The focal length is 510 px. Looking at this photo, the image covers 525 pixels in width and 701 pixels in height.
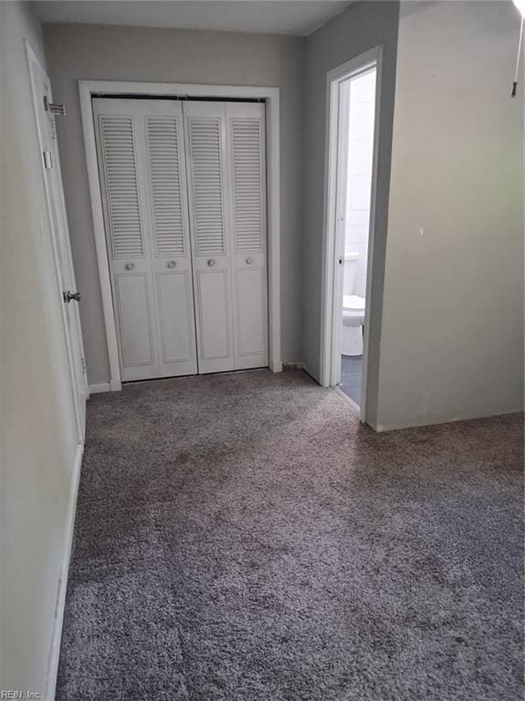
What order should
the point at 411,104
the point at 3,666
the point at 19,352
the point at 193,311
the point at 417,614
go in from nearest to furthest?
the point at 3,666
the point at 19,352
the point at 417,614
the point at 411,104
the point at 193,311

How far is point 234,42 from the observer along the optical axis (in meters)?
3.30

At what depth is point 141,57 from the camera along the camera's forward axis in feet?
10.4

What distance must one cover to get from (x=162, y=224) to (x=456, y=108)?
1.98 m

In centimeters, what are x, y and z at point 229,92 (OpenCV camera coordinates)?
(-22, -172, 337)

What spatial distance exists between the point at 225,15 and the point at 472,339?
2374 millimetres

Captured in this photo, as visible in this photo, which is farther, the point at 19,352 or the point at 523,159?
the point at 523,159

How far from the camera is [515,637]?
1639mm

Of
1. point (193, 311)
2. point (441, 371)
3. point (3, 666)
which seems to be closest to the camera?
point (3, 666)

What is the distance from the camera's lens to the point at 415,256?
2.74 metres

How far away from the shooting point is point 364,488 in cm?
245

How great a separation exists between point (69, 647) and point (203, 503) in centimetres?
84

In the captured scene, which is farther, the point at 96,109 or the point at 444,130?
the point at 96,109

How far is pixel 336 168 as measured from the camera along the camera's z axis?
324cm

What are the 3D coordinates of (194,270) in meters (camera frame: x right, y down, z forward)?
(-0.50, -0.59, 3.71)

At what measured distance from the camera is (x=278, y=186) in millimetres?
3635

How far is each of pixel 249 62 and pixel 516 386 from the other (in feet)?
8.99

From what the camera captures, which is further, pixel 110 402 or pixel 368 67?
pixel 110 402

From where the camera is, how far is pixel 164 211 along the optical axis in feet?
11.6

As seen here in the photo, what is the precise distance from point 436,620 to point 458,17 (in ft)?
8.74

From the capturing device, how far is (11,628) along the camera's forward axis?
1124 mm

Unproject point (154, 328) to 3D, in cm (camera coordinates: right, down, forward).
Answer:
(-79, -16, 372)

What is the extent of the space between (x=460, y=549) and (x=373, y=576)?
405 millimetres
